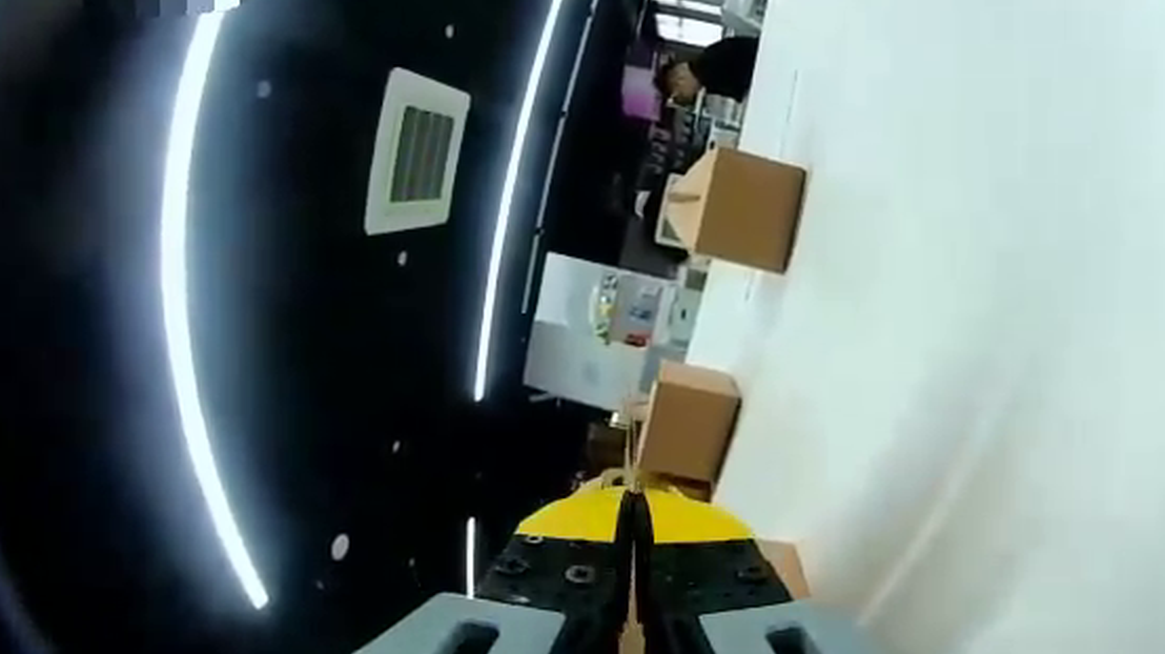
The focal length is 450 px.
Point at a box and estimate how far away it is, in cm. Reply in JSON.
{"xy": [734, 207], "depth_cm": 36.9}
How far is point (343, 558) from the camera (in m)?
2.27
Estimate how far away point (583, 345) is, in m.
5.50
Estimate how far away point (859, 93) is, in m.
0.25
